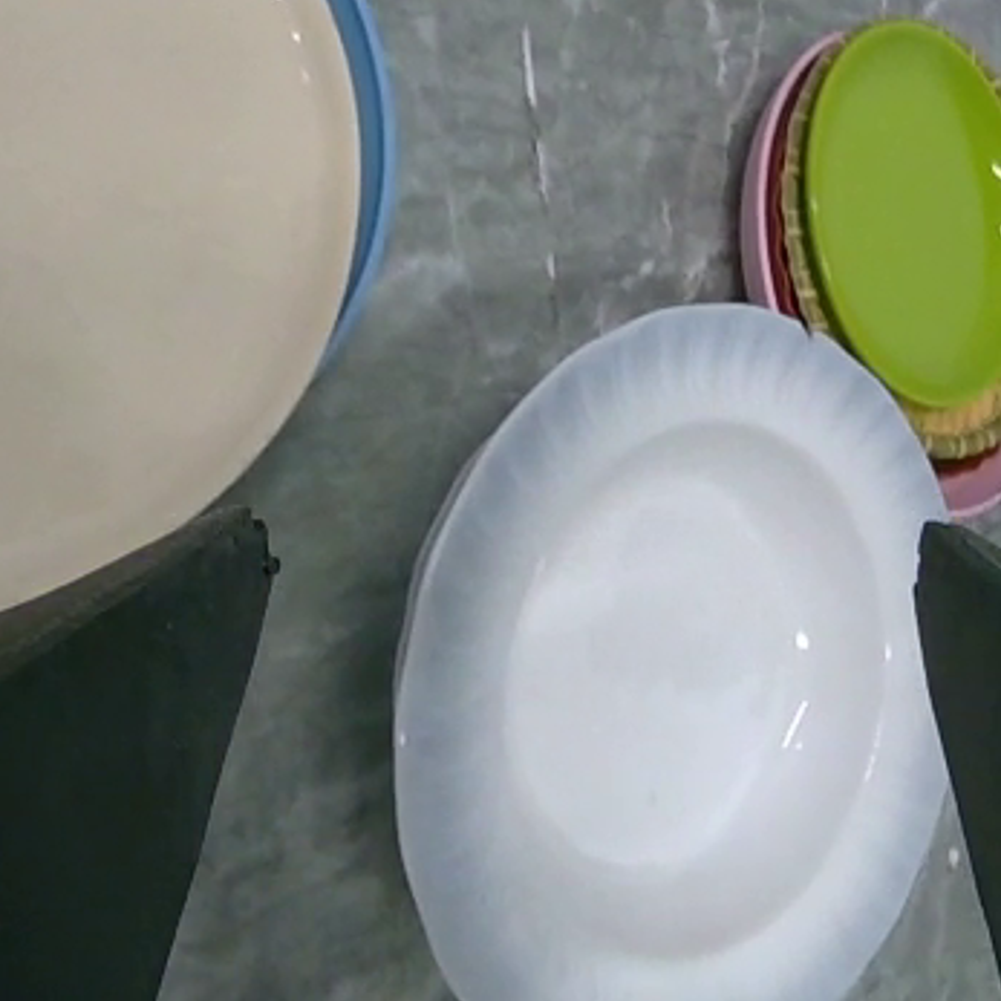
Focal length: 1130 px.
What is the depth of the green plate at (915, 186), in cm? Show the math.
Actual size ≈ 15.1 cm
Opposite edges: (910, 20), (931, 406)
Size in pixels = √((931 − 910)² + (406 − 20)²) = 387 px
Depth = focal length × actual size / size in pixels = 1130 × 15.1 / 387 = 44.1 cm
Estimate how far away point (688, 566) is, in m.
0.341
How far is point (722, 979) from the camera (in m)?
0.304
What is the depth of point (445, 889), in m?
0.244
